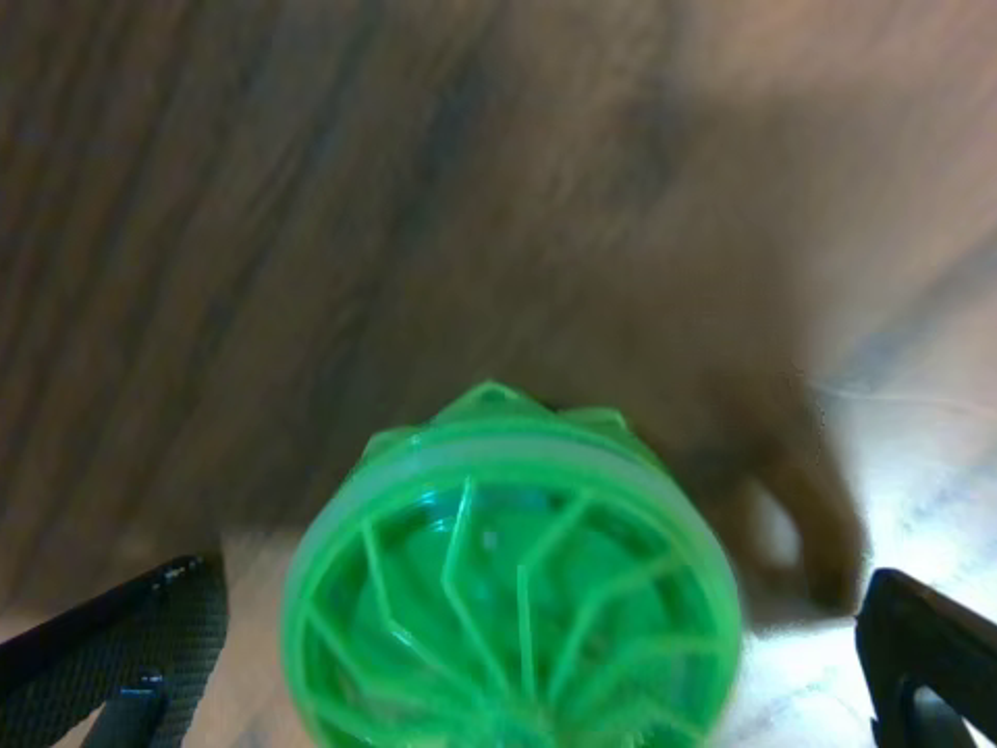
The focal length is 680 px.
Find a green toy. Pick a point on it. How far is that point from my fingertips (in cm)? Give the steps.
Where the fingertips would meet: pixel (530, 618), depth ≈ 9.5 cm
Green toy: pixel (512, 616), depth ≈ 7.3 cm
Forward = object depth - fingertip depth = 7.3 - 9.5 = -2.2 cm
Right of the fingertips ≈ -0.2 cm
Down from the fingertips ≈ -0.8 cm
Straight-line distance = √(forward² + right² + down²) = √((-2.2)² + (-0.2)² + (-0.8)²) = 2.3 cm
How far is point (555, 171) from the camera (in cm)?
8.5
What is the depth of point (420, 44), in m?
0.081
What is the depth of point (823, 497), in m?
0.098
